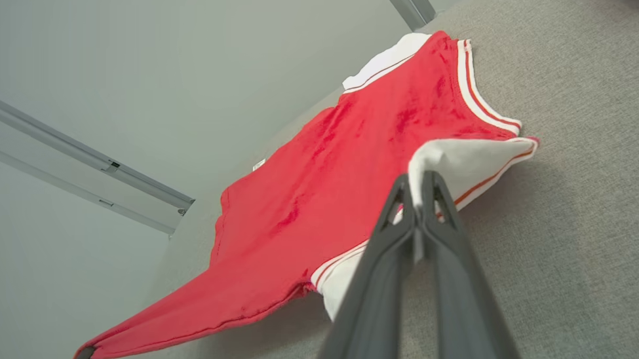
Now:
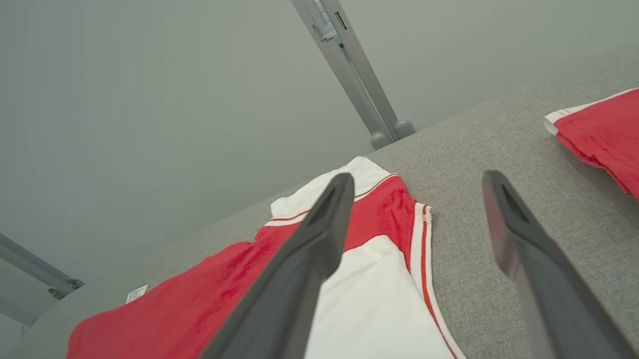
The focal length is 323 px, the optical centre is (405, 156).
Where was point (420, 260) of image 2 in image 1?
[465, 76]
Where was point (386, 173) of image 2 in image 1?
[431, 35]
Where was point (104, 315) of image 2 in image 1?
[241, 180]
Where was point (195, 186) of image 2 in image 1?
[273, 102]
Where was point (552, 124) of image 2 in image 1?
out of view
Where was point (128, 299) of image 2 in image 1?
[253, 168]
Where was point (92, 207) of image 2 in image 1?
[198, 134]
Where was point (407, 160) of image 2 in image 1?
[448, 22]
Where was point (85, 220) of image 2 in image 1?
[195, 145]
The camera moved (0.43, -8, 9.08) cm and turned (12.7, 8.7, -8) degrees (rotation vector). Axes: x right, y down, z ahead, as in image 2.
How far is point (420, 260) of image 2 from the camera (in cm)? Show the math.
In image 1: (465, 76)
Lens distortion: small
Corrected for the turn = (465, 76) rotated by (-12.7, -8.7, 8) degrees = (419, 155)
Shift in y = 155 − 260 = -105 px
Pixels from centre = 155 − 156 = -1 px
Depth = (focal length × move down − pixels from centre × move ahead) ÷ shift = (323 × (-8) − (-1) × 9.08) ÷ (-105) = (-2584 − (-9.08)) ÷ (-105) = -2574.92 ÷ (-105) = 24.5 cm
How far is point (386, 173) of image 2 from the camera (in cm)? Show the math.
In image 1: (431, 35)
Lens distortion: small
Corrected for the turn = (431, 35) rotated by (-12.7, -8.7, 8) degrees = (393, 113)
Shift in y = 113 − 173 = -60 px
Pixels from centre = 113 − 156 = -43 px
Depth = (focal length × move down − pixels from centre × move ahead) ÷ shift = (323 × (-8) − (-43) × 9.08) ÷ (-60) = (-2584 − (-390.44)) ÷ (-60) = -2193.56 ÷ (-60) = 36.6 cm
